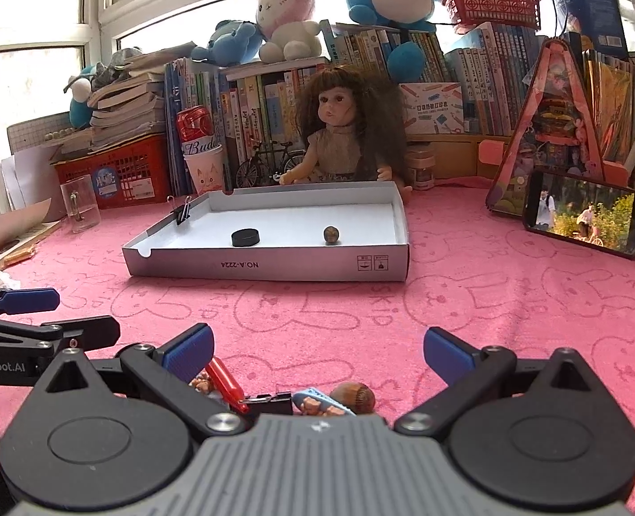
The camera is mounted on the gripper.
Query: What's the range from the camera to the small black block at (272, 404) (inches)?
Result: 6.1 inches
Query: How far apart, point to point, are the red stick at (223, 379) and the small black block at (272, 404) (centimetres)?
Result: 2.9 centimetres
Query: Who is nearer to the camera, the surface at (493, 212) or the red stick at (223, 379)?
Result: the red stick at (223, 379)
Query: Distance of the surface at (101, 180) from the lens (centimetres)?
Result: 67.6 centimetres
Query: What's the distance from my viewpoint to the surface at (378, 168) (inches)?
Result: 20.1 inches
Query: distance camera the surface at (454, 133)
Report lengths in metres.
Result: 0.544 metres
